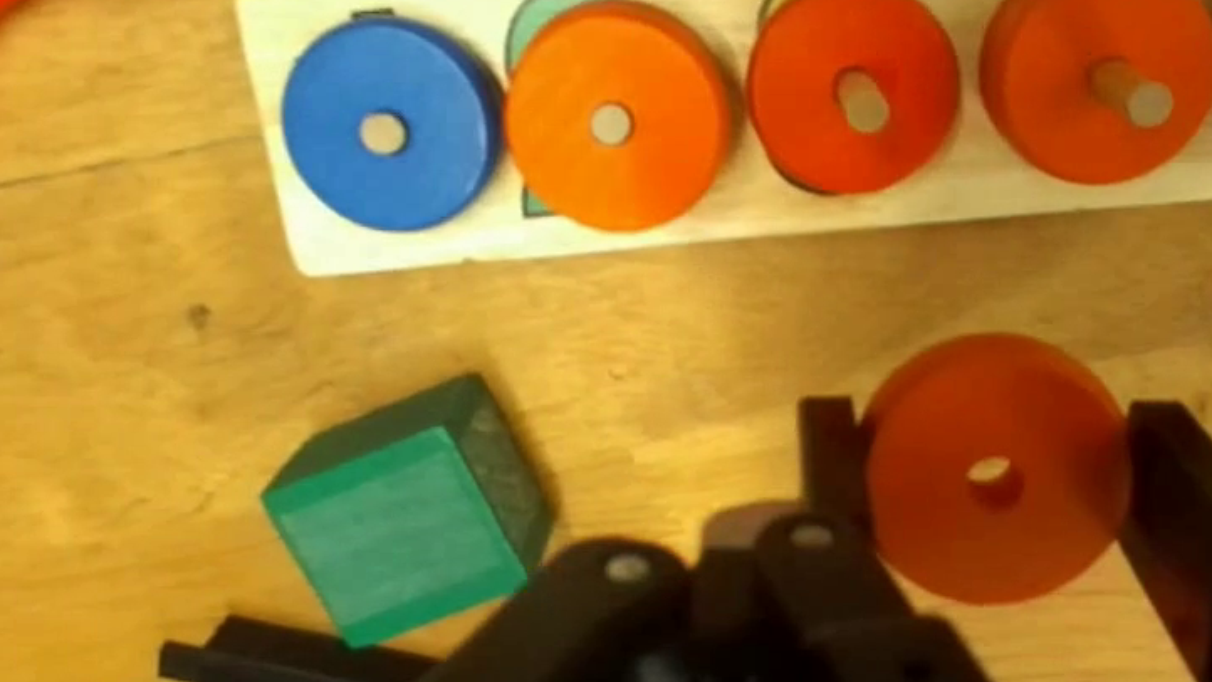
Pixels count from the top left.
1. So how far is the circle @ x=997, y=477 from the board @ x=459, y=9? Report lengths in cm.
12.5
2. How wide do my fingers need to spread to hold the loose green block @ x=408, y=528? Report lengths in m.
0.048
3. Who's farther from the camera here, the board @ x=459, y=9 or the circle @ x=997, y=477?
board
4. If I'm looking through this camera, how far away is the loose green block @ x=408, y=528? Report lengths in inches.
9.2
